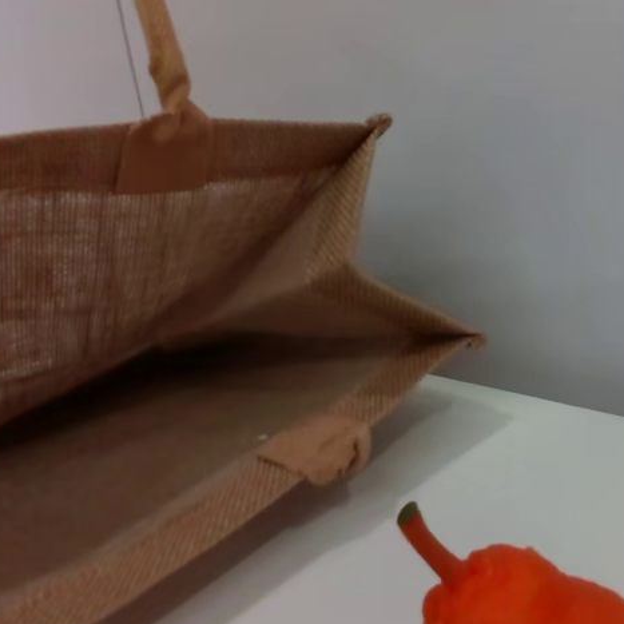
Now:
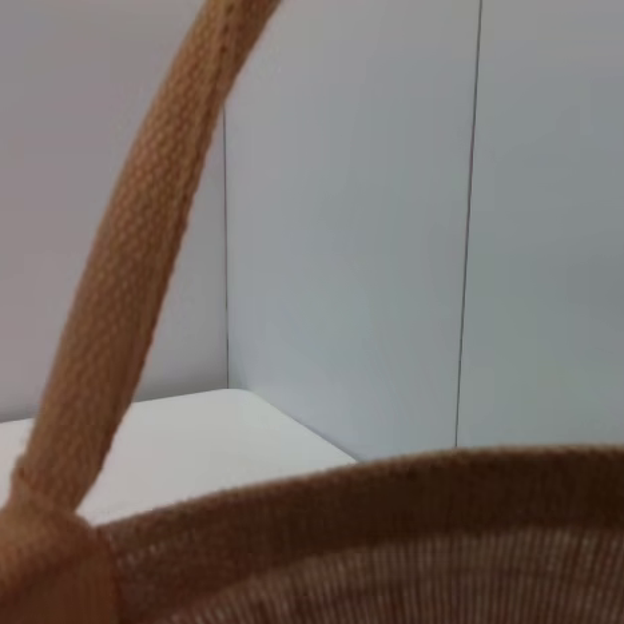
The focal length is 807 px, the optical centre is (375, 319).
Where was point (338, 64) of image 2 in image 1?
out of view
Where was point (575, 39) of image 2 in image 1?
out of view
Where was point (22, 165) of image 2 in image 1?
out of view
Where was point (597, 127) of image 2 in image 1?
out of view
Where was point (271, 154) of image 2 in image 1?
out of view
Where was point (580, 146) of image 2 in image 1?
out of view
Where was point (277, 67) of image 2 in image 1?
out of view
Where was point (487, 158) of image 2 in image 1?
out of view
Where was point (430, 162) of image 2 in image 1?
out of view
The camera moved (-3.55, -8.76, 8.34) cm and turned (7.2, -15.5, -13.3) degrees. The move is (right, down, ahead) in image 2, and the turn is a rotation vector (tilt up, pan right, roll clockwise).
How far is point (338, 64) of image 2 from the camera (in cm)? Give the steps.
In image 1: out of view, so can't triangulate
Depth ≈ 63.0 cm
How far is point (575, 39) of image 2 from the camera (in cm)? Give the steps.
In image 1: out of view, so can't triangulate
Depth ≈ 42.5 cm
